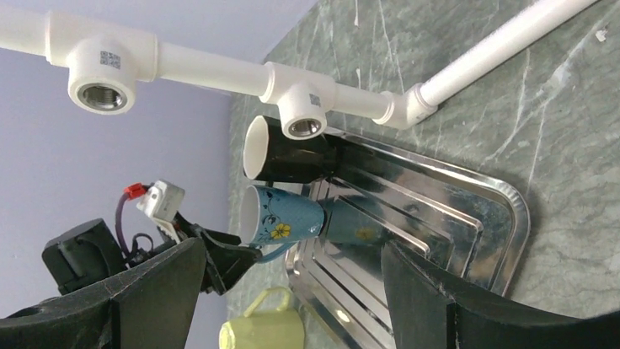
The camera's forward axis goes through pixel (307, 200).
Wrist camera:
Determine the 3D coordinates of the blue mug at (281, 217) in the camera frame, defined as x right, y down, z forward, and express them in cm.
-3.3, 2.1, 47.4
